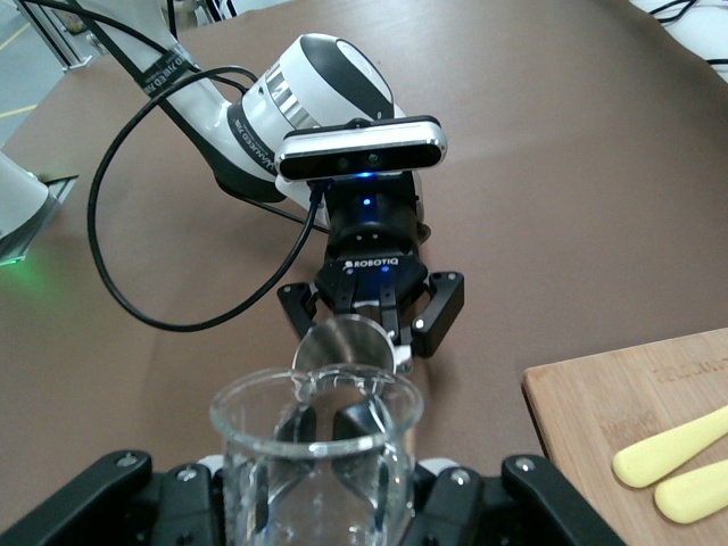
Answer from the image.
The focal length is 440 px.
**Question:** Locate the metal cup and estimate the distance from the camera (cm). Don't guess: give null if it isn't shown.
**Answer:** [345, 345], 23.9 cm

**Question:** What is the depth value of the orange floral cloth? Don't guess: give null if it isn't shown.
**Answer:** null

